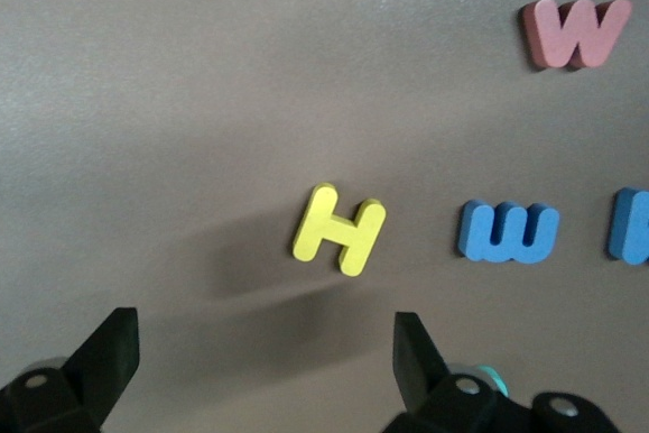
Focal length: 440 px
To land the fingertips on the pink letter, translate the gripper 11.7 centimeters right, 10.9 centimeters up and 0.3 centimeters forward.
